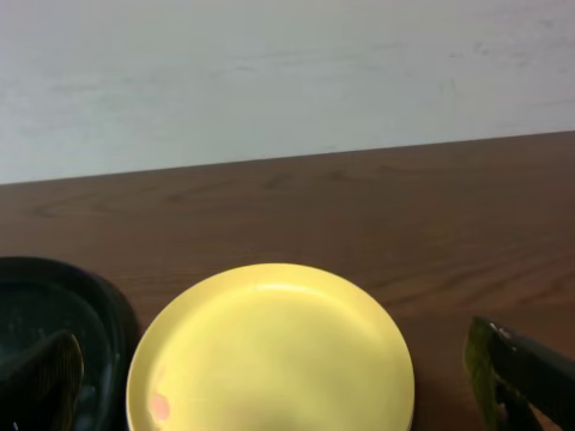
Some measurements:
In this image, the depth of the yellow plate located at (271, 347) is roughly 29.6 centimeters.
The estimated depth of the spot at pixel (300, 89) from the camera is 56.6 centimeters.
Relative to the camera, the spot at pixel (430, 90) sits at a depth of 58.4 centimeters.
The depth of the spot at pixel (552, 170) is 53.6 centimeters.
In the real scene, the spot at pixel (429, 322) and the yellow plate located at (271, 347) are separated by 13.0 centimeters, point to point.
Along the camera's viewing axis, the spot at pixel (165, 17) is 50.0 centimeters out.
With the spot at pixel (429, 322) set to zero depth, the spot at pixel (79, 247) sits at 11.6 centimeters.
